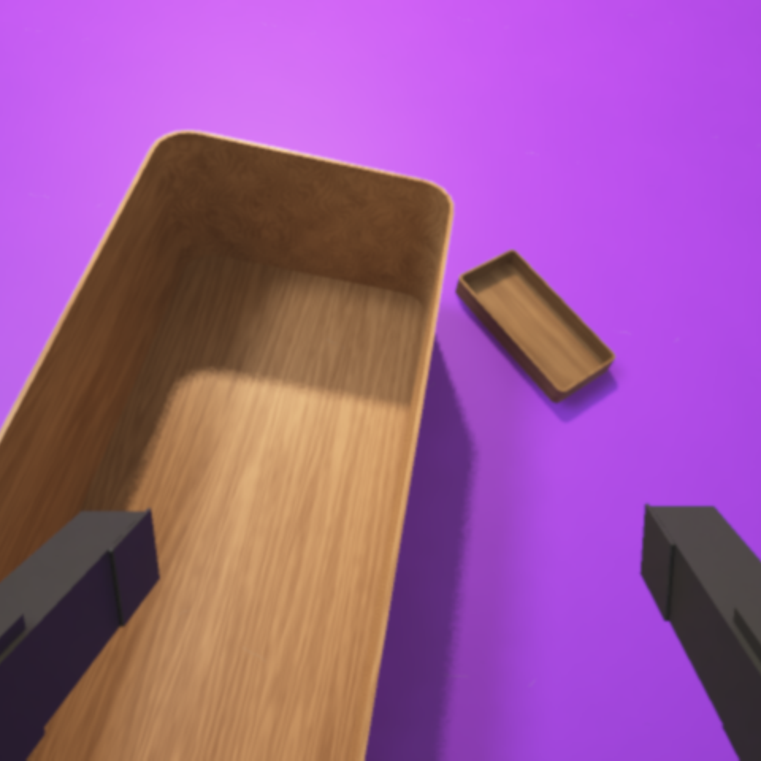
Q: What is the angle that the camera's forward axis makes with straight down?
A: 32°.
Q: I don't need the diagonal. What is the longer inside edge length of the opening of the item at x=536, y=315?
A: 97 mm.
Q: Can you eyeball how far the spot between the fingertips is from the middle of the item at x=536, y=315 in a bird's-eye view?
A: 238 mm.
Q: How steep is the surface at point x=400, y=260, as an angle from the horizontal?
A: 90°.
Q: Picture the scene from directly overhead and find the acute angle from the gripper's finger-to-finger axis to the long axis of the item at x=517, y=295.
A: 53°.
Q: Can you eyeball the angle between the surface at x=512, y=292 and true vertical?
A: 90°.
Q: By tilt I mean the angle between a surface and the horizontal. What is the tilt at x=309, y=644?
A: 0°.
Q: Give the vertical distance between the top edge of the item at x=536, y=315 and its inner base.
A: 12 mm.
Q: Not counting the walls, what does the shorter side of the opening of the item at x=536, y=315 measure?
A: 45 mm.
